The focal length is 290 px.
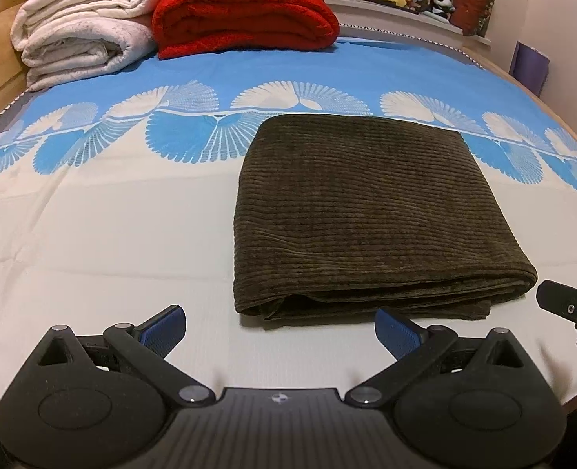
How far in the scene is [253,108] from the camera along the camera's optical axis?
53.0 centimetres

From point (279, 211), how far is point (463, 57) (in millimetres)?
1467

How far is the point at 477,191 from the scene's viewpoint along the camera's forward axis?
326 mm

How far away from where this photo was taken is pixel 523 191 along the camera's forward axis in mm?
426

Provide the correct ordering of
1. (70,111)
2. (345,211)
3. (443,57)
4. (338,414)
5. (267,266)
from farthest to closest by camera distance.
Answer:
(443,57)
(70,111)
(345,211)
(267,266)
(338,414)

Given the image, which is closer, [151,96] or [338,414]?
[338,414]

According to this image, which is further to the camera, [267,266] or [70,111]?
[70,111]

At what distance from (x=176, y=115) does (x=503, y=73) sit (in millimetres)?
1410

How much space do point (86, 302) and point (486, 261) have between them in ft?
1.41

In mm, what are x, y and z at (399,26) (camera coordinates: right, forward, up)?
(567, 1125, 1052)

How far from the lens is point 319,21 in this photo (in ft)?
2.35

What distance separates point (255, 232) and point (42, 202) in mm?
384

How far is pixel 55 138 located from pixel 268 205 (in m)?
0.57

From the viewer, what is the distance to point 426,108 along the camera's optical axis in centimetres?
59.1

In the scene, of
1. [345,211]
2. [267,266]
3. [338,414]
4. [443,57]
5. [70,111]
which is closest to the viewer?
[338,414]

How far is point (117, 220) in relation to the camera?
13.01 inches

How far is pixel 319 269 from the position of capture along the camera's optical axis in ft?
0.77

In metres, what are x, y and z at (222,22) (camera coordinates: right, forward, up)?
(-0.195, 0.699, 0.642)

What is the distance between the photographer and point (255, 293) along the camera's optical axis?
0.23 metres

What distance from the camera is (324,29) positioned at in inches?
29.22

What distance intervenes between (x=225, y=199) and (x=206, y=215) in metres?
0.04

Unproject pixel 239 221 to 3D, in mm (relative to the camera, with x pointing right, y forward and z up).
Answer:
(-46, 276, 13)

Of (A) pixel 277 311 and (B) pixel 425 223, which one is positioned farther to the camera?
(B) pixel 425 223
